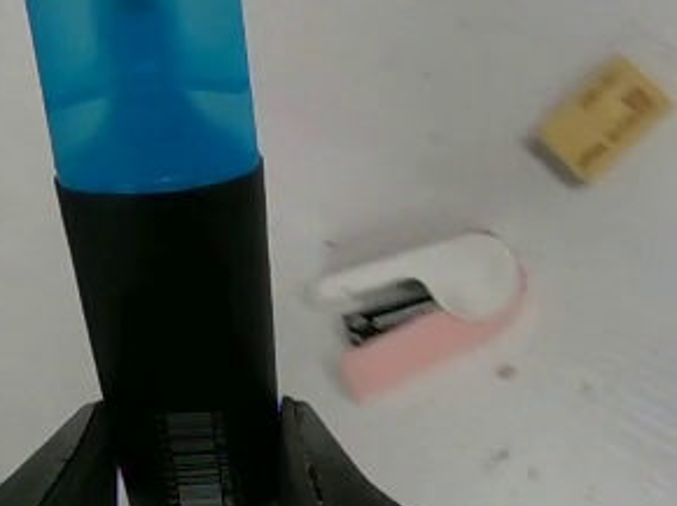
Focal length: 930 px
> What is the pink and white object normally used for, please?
Fastening sheets of paper together
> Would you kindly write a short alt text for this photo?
A gripper holds a black and translucent blue object above a white surface with a pink and white stapler and a small yellow block.
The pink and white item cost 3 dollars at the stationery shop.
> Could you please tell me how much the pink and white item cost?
It cost 3 dollars.
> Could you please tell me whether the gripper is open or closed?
The gripper is closed around an object.
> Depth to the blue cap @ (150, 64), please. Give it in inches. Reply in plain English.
I'd say 4.4 in.
